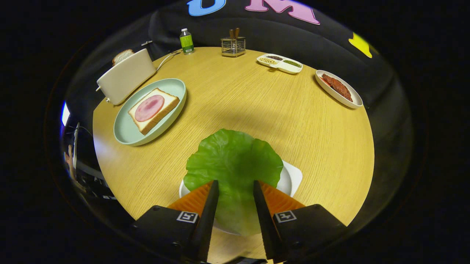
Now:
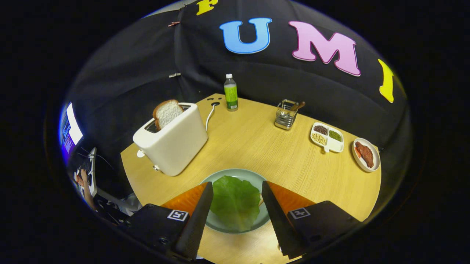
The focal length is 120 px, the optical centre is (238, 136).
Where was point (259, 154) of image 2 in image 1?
[194, 76]
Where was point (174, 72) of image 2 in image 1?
[146, 40]
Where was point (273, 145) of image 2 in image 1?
[212, 68]
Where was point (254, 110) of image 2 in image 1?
[208, 52]
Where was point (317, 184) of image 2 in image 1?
[255, 96]
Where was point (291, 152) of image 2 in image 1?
[229, 72]
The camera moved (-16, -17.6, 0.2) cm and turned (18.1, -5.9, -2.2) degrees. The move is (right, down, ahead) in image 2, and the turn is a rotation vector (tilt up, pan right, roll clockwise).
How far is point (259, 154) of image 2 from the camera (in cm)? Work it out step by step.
Same point in image 1: (194, 76)
Lens distortion: too large to triangulate
Depth ≈ 37.5 cm
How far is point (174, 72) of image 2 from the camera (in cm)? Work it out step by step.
Same point in image 1: (146, 40)
Lens distortion: too large to triangulate
Depth ≈ 74.6 cm
